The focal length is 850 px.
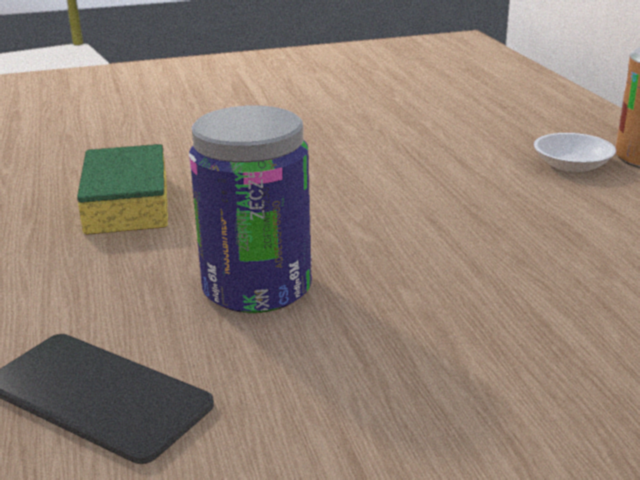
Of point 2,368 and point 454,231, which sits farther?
point 454,231

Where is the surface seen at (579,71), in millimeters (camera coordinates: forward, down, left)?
(1204, -238, -366)

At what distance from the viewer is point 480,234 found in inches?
28.94

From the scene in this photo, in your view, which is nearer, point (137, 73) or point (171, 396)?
point (171, 396)

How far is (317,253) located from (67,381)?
0.242 meters

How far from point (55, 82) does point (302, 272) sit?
2.187 feet

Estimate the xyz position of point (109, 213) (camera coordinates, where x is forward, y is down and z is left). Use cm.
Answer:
(73.9, -2.3, 18.2)

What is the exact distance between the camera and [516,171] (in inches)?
33.66

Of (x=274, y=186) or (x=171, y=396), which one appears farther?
(x=274, y=186)

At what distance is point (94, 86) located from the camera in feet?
3.711

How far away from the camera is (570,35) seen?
121.3cm

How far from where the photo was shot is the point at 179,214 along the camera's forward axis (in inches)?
30.72

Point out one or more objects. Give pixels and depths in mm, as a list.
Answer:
- sponge [123,189]: 741 mm
- jar [252,207]: 583 mm

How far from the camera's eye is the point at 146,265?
69.7 cm

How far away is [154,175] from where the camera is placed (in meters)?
0.767

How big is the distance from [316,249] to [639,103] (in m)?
0.361

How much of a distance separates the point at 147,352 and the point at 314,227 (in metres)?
0.219

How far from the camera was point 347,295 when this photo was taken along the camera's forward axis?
0.650 meters
